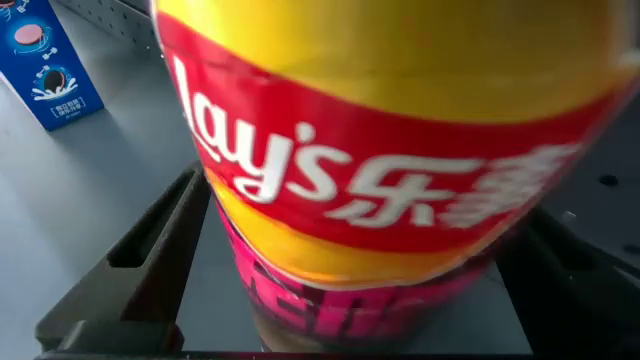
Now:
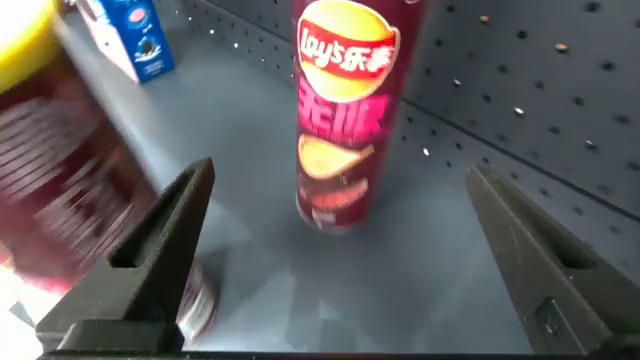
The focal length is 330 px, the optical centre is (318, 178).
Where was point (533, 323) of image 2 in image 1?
on the gripper
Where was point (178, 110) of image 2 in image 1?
[96, 169]
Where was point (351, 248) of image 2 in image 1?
out of view
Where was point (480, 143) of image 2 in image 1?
hidden
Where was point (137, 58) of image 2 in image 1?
[37, 96]
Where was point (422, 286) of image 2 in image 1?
out of view
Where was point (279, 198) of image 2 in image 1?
[231, 325]
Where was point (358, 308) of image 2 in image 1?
out of view
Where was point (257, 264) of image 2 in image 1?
out of view
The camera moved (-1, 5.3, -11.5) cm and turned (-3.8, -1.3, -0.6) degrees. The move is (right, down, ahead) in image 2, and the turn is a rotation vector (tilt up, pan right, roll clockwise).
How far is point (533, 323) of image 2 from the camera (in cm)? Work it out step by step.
Match in image 1: it moves with the camera, so can't triangulate
Depth by eye: about 8.5 cm
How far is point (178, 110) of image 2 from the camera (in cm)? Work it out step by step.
Match in image 1: (96, 169)
Lens distortion: small
Without the rotation = (96, 169) rotated by (3.8, 1.3, 0.6) degrees = (106, 145)
Disparity in x = 106 - 178 = -72 px
Pixels from centre = 106 - 318 = -212 px
Depth = (focal length * move right - pixels from centre * move ahead) / disparity = (330 * (-1) - (-212) * (-11.5)) / (-72) = (-330 - 2438) / (-72) = -2768 / (-72) = 38.4 cm
